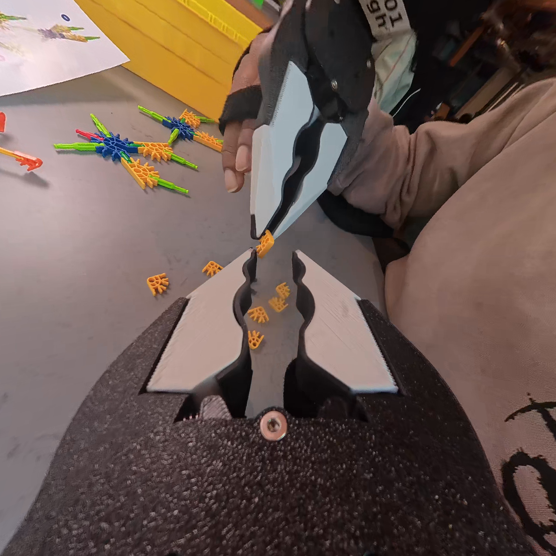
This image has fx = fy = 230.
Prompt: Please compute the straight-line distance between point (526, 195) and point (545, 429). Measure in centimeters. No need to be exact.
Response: 21 centimeters

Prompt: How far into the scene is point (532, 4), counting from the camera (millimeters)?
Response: 3753 millimeters

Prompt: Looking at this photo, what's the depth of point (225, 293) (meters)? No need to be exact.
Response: 0.10 meters

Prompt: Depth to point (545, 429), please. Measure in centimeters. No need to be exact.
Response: 17 centimeters

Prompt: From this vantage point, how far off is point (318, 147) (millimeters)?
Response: 160 millimeters

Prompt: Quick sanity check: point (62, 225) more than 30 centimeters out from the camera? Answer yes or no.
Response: No

